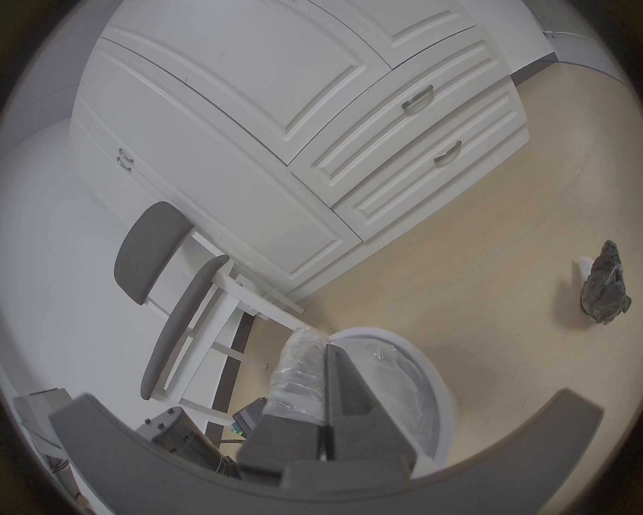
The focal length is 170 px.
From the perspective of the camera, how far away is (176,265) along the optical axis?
0.750m

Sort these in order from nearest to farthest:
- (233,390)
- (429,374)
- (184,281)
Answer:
1. (429,374)
2. (233,390)
3. (184,281)

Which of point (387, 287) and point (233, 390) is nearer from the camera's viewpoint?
point (387, 287)

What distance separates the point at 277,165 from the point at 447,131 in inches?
20.12

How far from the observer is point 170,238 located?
1.641 feet

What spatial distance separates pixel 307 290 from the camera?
82.3 centimetres

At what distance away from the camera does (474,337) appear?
0.259 meters

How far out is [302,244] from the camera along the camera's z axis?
64.4cm

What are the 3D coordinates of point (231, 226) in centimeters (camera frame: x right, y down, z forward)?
(-33.8, -11.8, 60.5)

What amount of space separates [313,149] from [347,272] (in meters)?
0.486

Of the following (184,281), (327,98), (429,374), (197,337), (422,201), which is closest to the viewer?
(429,374)

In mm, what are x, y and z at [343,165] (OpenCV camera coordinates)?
(63, -260, 452)

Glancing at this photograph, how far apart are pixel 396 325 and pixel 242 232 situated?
59.9 centimetres

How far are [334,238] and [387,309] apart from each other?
0.988 feet

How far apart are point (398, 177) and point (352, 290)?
1.368 ft

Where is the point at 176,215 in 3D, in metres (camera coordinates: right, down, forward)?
(-0.526, -0.157, 0.506)

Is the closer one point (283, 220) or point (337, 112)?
point (337, 112)

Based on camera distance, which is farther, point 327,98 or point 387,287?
point 387,287

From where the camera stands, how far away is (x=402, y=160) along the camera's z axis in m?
0.433

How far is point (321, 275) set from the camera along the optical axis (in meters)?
0.754

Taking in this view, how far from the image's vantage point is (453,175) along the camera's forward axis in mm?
436

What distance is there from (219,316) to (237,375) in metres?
0.872

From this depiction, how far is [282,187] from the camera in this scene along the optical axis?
510 millimetres
